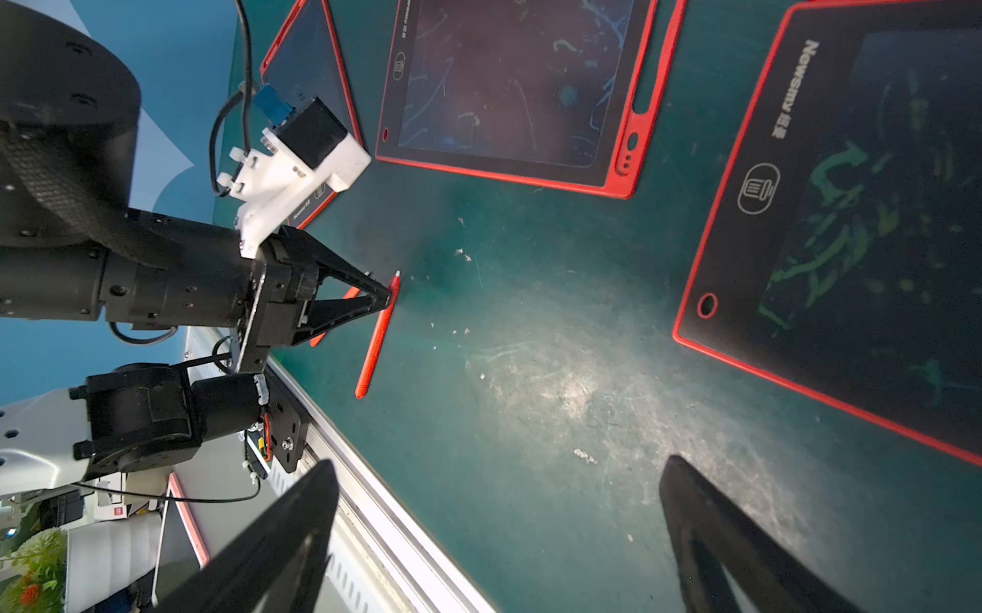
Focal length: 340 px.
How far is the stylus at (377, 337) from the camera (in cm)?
30.4
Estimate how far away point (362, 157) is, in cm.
20.3
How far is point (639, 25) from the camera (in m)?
0.18
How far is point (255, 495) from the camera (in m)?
0.44
